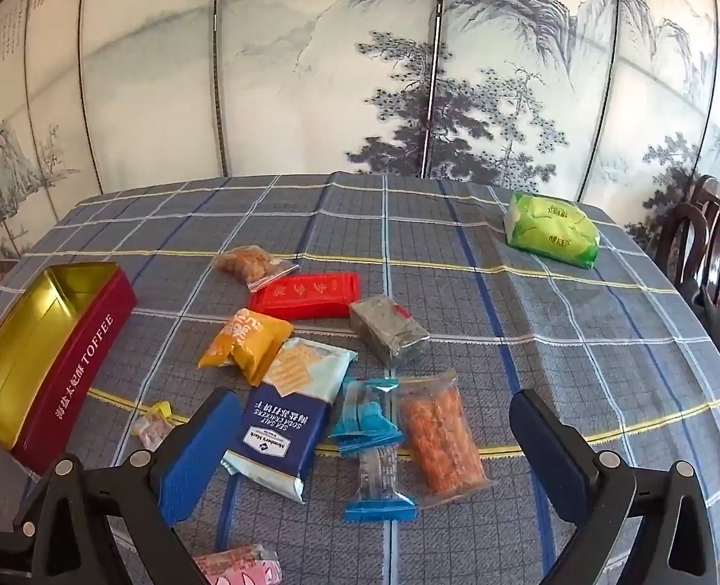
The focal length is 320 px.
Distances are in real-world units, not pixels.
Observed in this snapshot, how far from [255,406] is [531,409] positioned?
180 millimetres

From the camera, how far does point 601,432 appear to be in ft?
0.627

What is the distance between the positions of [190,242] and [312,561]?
0.404 m

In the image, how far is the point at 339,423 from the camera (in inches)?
7.81

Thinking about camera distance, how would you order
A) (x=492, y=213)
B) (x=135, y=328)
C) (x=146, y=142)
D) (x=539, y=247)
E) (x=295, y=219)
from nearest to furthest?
(x=135, y=328) < (x=539, y=247) < (x=295, y=219) < (x=492, y=213) < (x=146, y=142)

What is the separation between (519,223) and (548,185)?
20.08 inches

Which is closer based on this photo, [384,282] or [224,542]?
[224,542]

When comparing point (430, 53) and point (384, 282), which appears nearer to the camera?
point (384, 282)

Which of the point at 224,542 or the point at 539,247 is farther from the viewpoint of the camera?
the point at 539,247

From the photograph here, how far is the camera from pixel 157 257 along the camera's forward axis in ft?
1.216

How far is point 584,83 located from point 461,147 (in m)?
0.407

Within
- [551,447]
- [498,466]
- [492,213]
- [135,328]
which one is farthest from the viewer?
[492,213]

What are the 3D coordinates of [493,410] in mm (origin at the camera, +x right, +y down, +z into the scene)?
(102, 92, 219)

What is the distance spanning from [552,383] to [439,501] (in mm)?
142

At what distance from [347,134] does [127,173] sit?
673mm

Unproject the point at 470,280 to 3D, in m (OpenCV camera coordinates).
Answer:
(0.123, -0.014, 0.342)

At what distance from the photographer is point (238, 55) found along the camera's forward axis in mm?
538

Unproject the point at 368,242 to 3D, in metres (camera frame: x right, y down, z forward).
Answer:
(0.010, -0.063, 0.395)

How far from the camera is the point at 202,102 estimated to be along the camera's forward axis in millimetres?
609

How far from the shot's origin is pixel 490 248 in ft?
1.266

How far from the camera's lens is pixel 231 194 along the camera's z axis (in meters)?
0.518

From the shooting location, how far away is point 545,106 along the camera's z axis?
583mm

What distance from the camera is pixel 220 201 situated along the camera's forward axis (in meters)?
0.497
